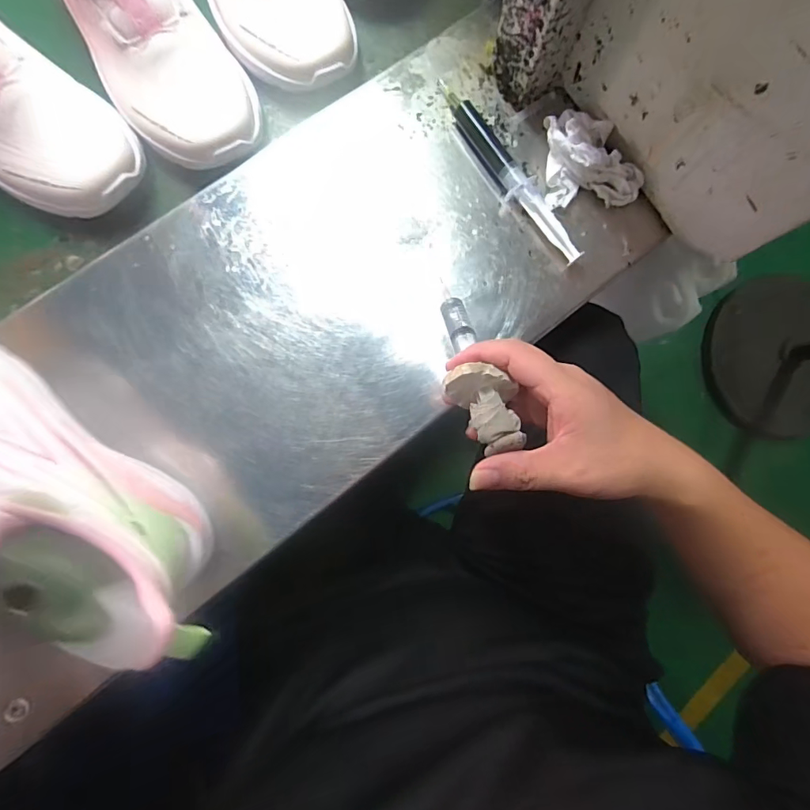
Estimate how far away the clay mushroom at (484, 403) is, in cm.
27.1
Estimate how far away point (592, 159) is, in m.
0.34
